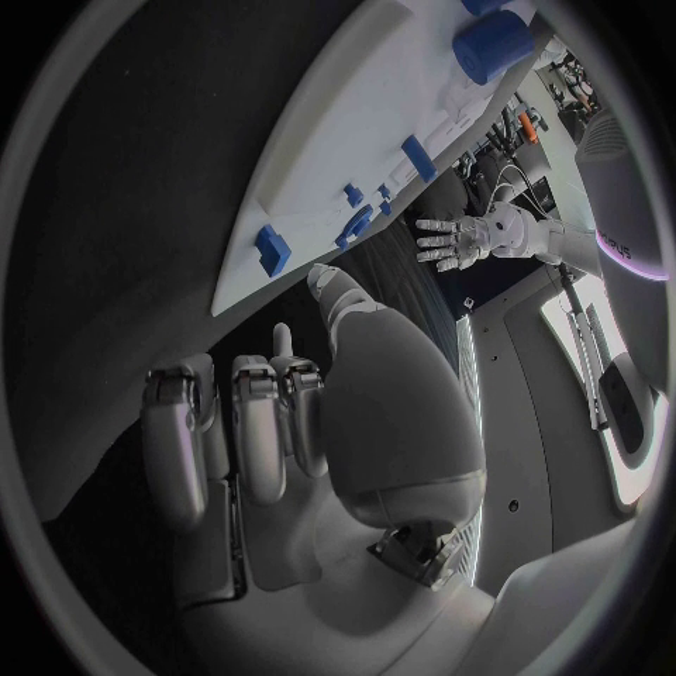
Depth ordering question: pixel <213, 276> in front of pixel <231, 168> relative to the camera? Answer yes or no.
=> No.
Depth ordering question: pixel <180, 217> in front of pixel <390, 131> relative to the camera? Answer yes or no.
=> Yes.
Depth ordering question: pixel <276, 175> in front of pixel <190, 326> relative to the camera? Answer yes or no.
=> Yes.
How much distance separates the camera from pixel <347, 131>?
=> I'd say 2.8 in.
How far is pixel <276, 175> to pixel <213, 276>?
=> 3.0 in
